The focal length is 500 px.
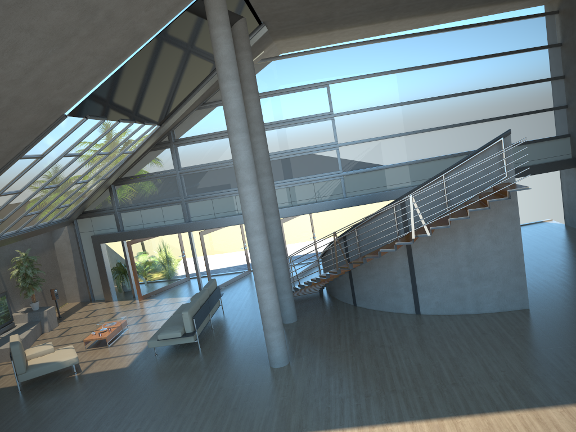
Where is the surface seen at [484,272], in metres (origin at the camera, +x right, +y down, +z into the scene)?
(3.99, 1.15, 10.13)

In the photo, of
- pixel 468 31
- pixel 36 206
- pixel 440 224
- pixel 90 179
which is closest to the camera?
pixel 440 224

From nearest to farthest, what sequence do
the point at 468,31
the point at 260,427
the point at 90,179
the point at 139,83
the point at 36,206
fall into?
the point at 260,427 < the point at 139,83 < the point at 36,206 < the point at 90,179 < the point at 468,31

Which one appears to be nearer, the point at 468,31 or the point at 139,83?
the point at 139,83

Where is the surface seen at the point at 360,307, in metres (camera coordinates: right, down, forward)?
(1.74, 2.18, 11.92)

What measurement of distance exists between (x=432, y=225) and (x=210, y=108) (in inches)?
331

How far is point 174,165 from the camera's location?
1557cm

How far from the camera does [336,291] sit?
504 inches

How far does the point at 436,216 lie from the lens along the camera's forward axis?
1023 cm

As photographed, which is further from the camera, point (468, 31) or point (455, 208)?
point (468, 31)

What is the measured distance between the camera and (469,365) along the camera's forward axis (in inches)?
323

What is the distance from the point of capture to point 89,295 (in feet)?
56.3

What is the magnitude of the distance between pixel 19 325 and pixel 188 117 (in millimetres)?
7708

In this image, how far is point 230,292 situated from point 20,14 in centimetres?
1070

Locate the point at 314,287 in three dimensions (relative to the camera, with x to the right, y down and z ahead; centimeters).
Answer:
(69, 184, 1282)

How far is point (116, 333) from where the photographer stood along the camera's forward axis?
1264 cm

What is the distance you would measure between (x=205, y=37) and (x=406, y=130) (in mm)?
7179

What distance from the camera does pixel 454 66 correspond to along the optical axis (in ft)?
49.0

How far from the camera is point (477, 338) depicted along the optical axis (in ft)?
30.1

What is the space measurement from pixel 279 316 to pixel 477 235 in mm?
4321

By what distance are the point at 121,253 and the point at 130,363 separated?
1723cm

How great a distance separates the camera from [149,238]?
16534 mm

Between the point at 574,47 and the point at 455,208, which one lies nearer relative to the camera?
the point at 455,208
